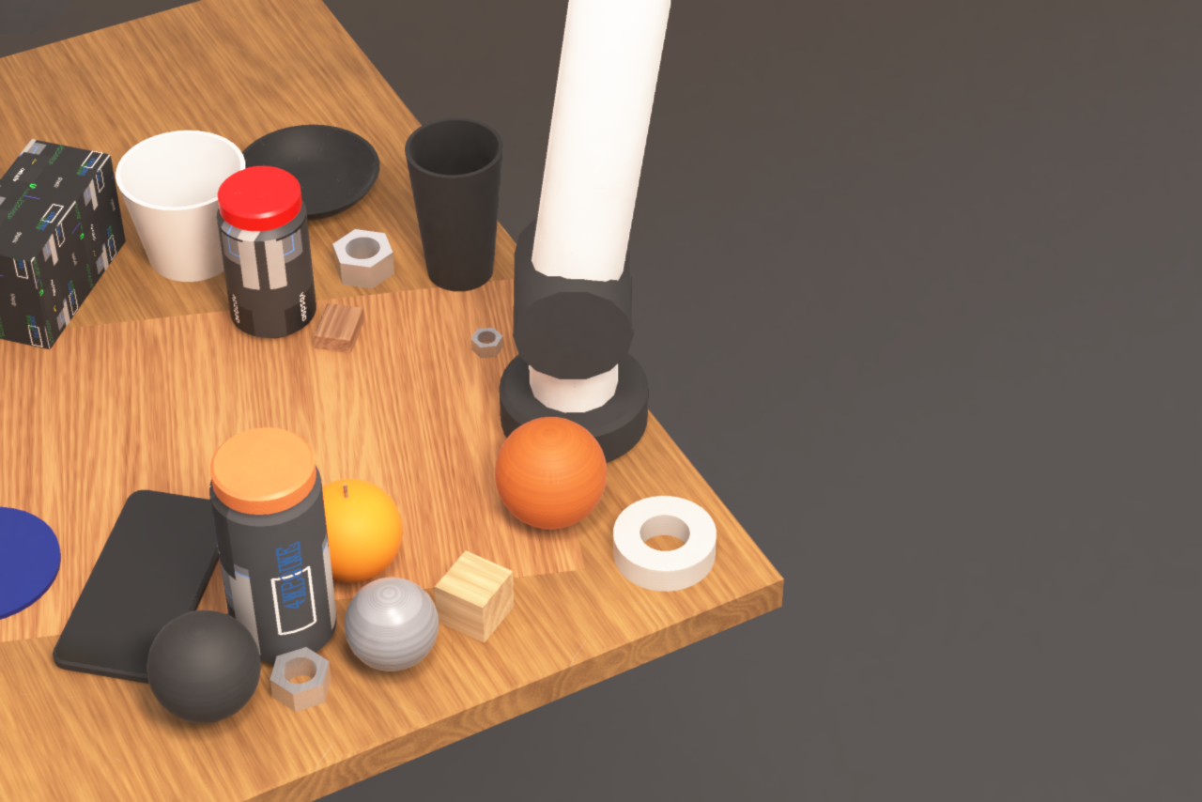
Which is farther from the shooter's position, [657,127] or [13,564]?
[657,127]

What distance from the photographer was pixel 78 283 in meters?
1.718

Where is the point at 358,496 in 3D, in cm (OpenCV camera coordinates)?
(-15.0, 5.9, 151.0)

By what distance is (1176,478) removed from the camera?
2.674m

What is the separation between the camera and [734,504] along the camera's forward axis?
264.5cm

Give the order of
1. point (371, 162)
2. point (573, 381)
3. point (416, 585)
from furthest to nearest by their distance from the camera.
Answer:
point (371, 162) → point (573, 381) → point (416, 585)

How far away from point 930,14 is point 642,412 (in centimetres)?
183.1

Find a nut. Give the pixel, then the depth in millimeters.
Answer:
(296,668), 1479 millimeters

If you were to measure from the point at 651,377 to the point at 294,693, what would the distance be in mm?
1376

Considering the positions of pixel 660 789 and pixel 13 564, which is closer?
pixel 13 564

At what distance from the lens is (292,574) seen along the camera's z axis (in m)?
1.434

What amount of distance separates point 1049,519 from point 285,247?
1224 millimetres

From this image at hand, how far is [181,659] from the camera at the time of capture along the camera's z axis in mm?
1414

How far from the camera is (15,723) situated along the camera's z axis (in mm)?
1457

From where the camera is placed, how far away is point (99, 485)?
1.601 metres

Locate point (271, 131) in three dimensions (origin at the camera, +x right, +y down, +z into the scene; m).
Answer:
(-0.253, -0.207, 1.877)

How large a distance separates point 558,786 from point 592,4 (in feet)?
3.776

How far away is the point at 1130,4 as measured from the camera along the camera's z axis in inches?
131.21
